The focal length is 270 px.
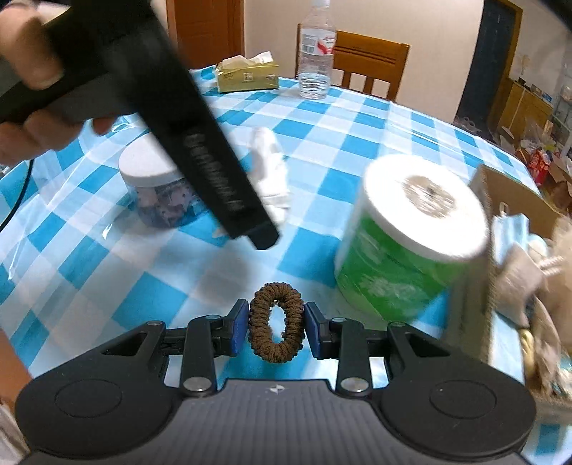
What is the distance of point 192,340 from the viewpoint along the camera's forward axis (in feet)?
0.255

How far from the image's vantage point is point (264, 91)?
0.525 meters

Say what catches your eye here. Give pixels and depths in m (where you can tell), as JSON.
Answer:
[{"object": "brown hair scrunchie", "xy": [275, 322]}, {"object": "wrapped toilet paper roll", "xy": [411, 233], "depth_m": 0.139}, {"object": "open cardboard box", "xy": [508, 200]}, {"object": "water bottle", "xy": [316, 54]}, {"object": "yellow tissue pack", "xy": [247, 73], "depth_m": 0.492}, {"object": "white-lidded jar", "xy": [157, 186], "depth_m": 0.225}]

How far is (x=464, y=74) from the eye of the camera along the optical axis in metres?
1.287

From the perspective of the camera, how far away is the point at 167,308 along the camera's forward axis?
21.3 cm

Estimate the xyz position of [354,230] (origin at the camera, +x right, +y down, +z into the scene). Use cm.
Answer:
(5.4, -1.1, 18.3)

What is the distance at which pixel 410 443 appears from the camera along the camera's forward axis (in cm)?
3.6

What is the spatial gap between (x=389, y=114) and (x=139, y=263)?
1.752 ft

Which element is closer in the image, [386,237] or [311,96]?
[386,237]

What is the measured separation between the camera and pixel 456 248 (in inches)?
5.26

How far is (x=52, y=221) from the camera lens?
0.904ft

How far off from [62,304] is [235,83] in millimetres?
530

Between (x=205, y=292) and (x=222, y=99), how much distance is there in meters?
0.445

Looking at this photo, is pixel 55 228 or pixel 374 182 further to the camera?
pixel 55 228

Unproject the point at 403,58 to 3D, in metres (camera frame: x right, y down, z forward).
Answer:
(0.417, -0.624, 0.650)

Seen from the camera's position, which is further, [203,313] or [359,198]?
[203,313]

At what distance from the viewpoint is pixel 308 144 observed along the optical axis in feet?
1.237

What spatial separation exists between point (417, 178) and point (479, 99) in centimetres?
408.1
